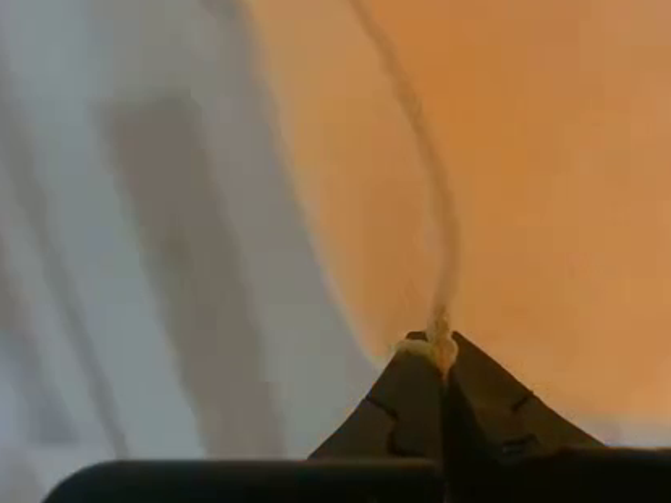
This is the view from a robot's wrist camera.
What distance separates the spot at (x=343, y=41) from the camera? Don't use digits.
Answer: eighteen centimetres
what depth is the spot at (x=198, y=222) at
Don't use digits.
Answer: twenty-one centimetres
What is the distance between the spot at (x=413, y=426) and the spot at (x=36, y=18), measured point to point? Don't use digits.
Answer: twenty-one centimetres
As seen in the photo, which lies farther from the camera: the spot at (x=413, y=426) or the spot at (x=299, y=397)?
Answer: the spot at (x=299, y=397)
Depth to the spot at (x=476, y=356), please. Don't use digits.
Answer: nine centimetres
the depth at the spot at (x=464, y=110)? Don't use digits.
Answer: eighteen centimetres
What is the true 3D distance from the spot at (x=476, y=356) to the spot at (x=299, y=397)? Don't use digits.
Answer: fourteen centimetres
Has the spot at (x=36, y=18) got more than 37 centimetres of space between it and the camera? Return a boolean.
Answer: false
